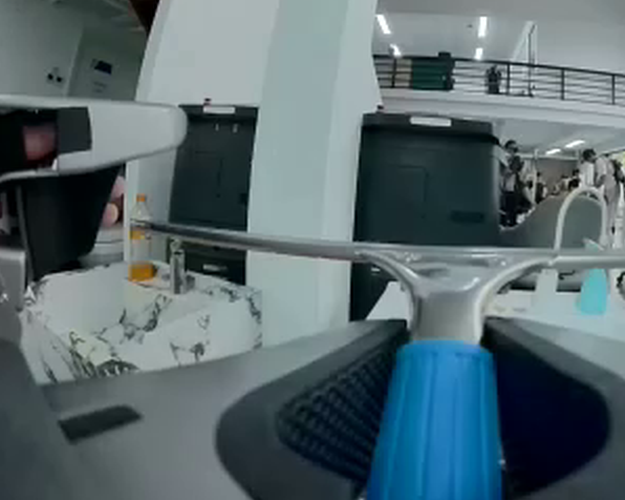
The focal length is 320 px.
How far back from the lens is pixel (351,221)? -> 967 mm
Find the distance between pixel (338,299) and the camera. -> 953 mm
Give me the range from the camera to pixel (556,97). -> 4032 mm
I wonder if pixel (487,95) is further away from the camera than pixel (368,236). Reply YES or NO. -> YES
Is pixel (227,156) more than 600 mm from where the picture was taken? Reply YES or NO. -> YES
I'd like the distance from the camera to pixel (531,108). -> 4283 mm
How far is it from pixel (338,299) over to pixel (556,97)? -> 5894 mm
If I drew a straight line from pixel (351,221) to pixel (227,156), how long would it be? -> 521 mm
